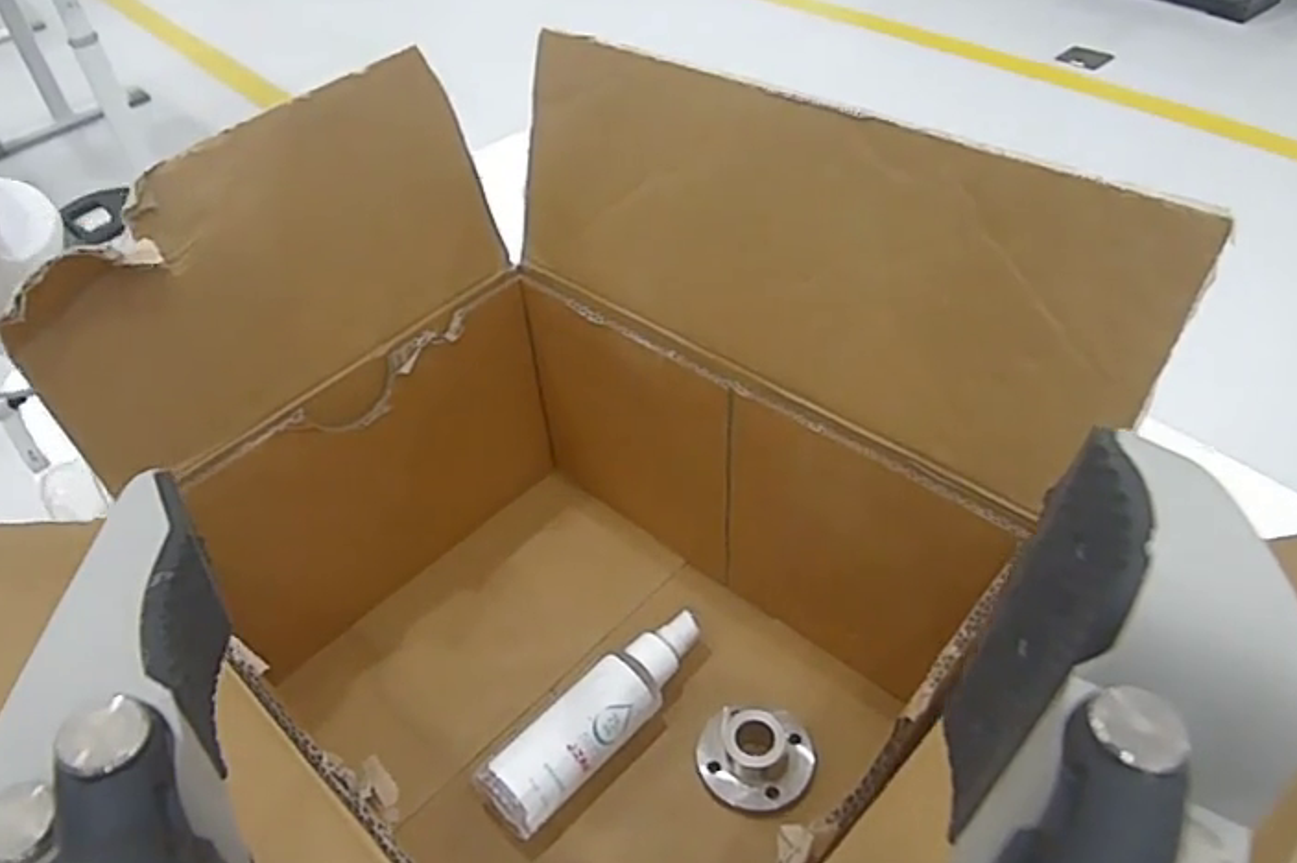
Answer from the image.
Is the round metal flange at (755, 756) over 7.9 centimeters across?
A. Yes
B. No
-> B
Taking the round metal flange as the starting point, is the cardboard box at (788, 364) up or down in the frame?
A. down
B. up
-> B
